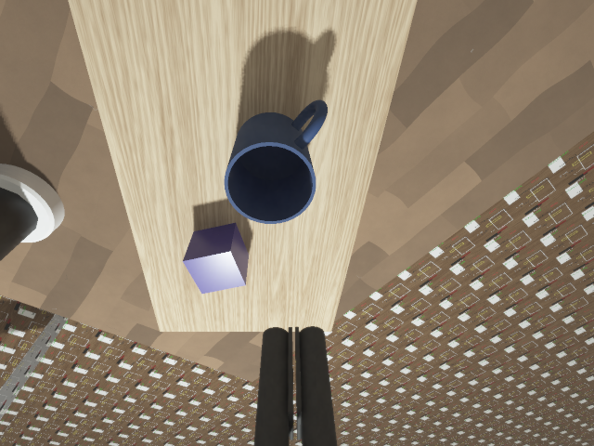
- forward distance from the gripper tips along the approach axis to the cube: 0.179 metres
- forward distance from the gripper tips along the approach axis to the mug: 0.233 metres
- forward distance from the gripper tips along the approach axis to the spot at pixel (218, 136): 0.235 metres
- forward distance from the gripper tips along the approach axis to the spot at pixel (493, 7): 0.248 metres
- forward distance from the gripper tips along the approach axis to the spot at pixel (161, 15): 0.234 metres
